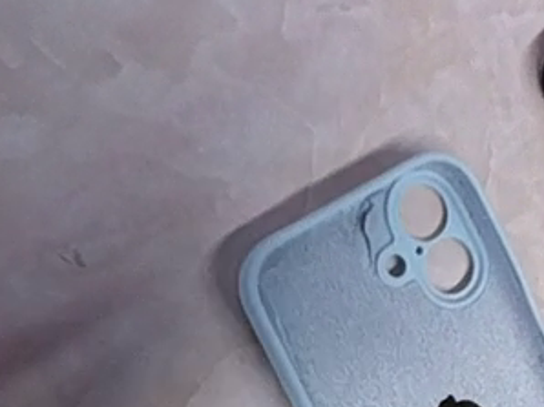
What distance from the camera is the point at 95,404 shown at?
15.9cm

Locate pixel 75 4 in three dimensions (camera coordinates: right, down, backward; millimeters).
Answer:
(-56, -57, -173)

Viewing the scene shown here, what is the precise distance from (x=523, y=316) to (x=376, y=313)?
0.165ft

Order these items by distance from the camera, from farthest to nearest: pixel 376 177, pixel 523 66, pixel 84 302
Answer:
pixel 523 66
pixel 376 177
pixel 84 302

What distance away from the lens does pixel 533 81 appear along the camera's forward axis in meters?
0.205

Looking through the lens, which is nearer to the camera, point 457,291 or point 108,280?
point 108,280

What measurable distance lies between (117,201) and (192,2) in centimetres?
6.2

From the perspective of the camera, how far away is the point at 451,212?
188 mm

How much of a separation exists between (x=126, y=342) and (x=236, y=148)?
0.197 feet

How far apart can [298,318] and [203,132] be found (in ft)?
0.187

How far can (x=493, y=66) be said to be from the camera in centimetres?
20.2

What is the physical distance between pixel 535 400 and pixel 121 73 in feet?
0.523

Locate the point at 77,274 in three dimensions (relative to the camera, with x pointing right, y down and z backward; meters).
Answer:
(-0.050, 0.019, -0.162)

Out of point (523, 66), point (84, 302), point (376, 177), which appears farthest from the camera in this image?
point (523, 66)

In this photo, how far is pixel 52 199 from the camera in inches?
6.44

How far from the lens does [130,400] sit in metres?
0.161

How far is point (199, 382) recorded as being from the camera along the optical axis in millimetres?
166

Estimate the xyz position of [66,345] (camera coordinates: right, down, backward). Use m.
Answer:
(-0.052, 0.038, -0.159)

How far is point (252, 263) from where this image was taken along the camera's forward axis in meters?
0.171

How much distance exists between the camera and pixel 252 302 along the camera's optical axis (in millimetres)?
169

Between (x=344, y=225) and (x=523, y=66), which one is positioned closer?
(x=344, y=225)
